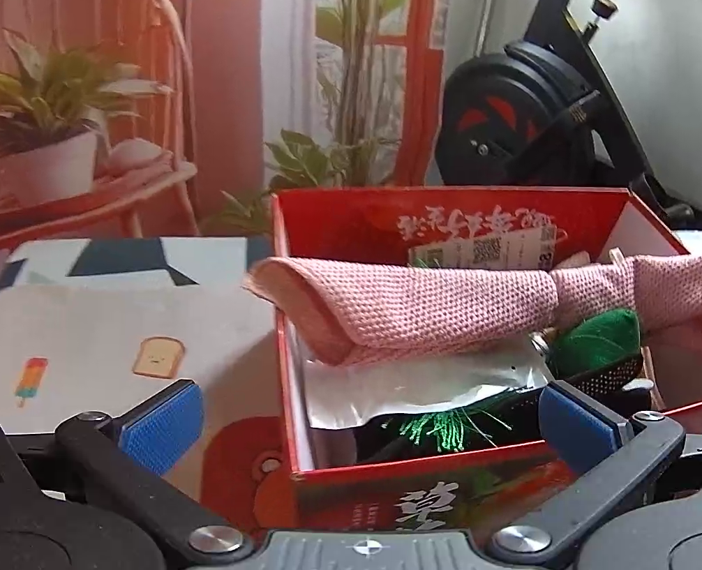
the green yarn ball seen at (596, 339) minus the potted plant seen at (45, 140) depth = -27.4 centimetres
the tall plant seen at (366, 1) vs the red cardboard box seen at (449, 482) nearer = the red cardboard box
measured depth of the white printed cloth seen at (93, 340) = 37.8 centimetres
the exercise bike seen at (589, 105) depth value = 84.6 centimetres
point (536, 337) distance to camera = 29.4 centimetres
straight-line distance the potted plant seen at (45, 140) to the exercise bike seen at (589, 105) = 88.3 centimetres
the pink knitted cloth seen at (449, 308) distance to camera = 26.2 centimetres
